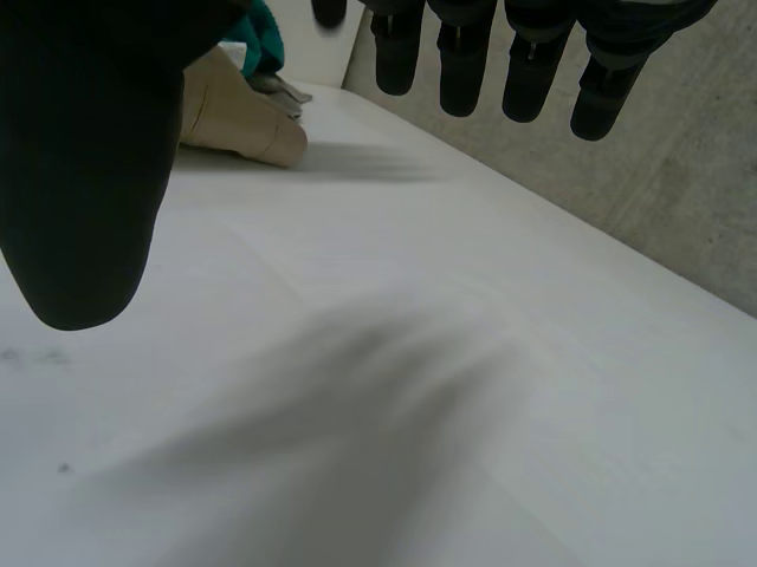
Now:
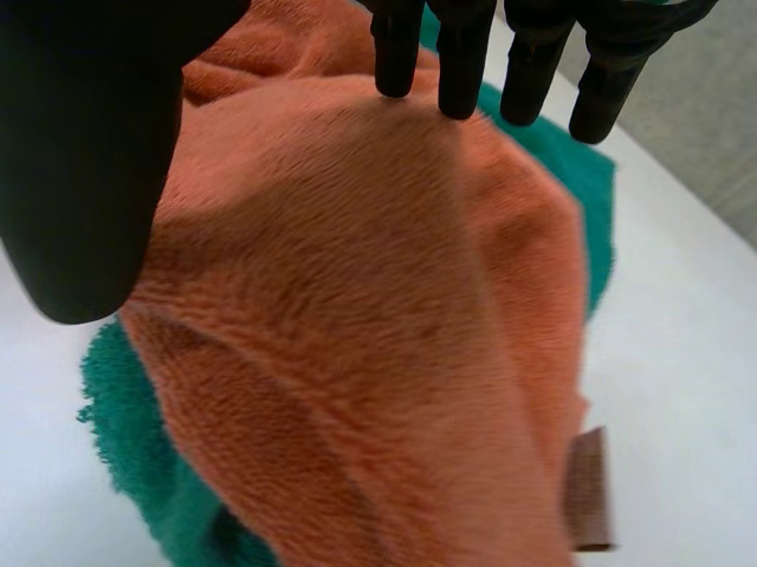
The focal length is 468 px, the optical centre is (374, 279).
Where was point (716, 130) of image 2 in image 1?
[591, 168]
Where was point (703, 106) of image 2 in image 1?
[574, 151]
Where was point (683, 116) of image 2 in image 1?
[561, 161]
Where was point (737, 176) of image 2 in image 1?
[620, 202]
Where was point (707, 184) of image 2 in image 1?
[599, 214]
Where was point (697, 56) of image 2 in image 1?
[557, 112]
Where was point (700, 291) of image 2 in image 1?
[641, 305]
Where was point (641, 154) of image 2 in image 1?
[537, 198]
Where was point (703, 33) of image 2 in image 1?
[556, 94]
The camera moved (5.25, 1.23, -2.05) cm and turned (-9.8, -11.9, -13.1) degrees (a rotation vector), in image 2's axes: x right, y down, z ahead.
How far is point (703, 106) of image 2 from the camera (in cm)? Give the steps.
Match in image 1: (574, 151)
Lens distortion: small
Corrected for the turn = (574, 151) rotated by (9.8, 11.9, 13.1) degrees = (759, 109)
Parallax in x = 759 - 703 = 56 px
Pixels from centre = 759 - 374 = 385 px
Depth = (focal length * move right - pixels from centre * move ahead) / parallax = (468 * 5.25 - 385 * (-2.05)) / 56 = (2457 - (-789.25)) / 56 = 3246.25 / 56 = 58.0 cm
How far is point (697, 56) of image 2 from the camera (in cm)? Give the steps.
Match in image 1: (557, 112)
Lens distortion: small
Corrected for the turn = (557, 112) rotated by (9.8, 11.9, 13.1) degrees = (754, 56)
Parallax in x = 754 - 697 = 57 px
Pixels from centre = 754 - 374 = 380 px
Depth = (focal length * move right - pixels from centre * move ahead) / parallax = (468 * 5.25 - 380 * (-2.05)) / 57 = (2457 - (-779)) / 57 = 3236 / 57 = 56.8 cm
